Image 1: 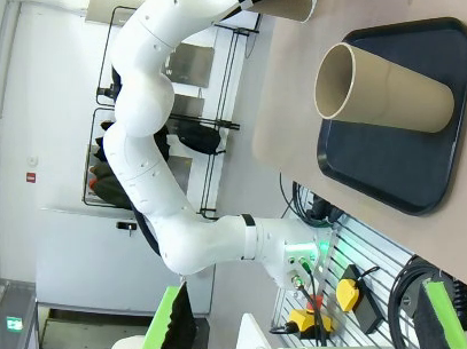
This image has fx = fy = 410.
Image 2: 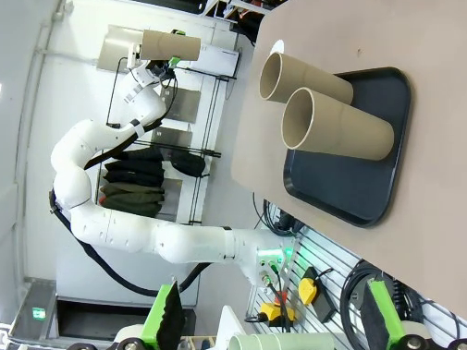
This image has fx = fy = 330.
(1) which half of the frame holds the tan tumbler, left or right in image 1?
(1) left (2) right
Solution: 2
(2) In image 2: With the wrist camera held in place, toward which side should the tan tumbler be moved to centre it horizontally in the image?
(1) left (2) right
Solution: 1
